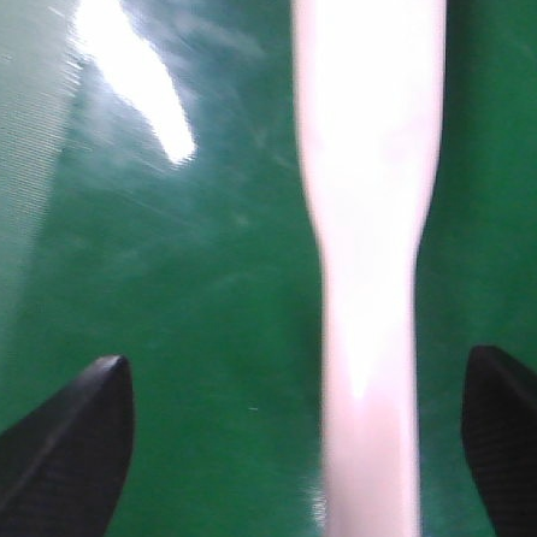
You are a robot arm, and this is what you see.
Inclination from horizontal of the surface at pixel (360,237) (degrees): 10
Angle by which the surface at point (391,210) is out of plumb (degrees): 73
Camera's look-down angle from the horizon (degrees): 79
